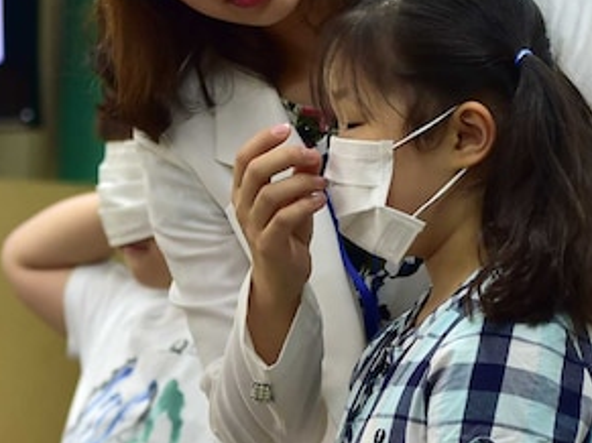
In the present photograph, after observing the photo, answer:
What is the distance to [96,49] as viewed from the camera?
1950mm

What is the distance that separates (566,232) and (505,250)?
5 cm

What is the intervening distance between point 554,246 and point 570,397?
4.3 inches

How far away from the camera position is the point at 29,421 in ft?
10.4

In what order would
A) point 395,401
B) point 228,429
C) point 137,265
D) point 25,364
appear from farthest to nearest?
1. point 25,364
2. point 137,265
3. point 228,429
4. point 395,401

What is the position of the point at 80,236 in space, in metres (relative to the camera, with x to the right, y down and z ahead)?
(-0.29, 0.02, 2.69)

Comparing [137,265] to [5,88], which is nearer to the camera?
[137,265]

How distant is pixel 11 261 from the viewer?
2.79m

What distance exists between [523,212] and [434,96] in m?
0.12

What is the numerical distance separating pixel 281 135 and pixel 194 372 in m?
0.72

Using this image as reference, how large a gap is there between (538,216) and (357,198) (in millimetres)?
139

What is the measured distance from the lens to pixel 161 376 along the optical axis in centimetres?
221

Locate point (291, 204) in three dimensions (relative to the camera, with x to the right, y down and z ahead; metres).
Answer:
(0.00, -0.01, 1.49)

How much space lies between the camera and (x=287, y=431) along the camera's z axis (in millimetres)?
1635

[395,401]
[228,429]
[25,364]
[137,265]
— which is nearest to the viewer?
[395,401]

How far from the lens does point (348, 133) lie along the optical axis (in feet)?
4.96

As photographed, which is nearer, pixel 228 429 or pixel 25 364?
pixel 228 429

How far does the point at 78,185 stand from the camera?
11.1 feet

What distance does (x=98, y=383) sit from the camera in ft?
7.62

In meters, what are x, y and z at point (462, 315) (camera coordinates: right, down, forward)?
(0.12, 0.07, 1.41)

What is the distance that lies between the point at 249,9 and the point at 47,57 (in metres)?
2.23

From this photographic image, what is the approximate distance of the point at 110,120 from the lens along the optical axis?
2.01 meters

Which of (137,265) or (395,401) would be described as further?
(137,265)
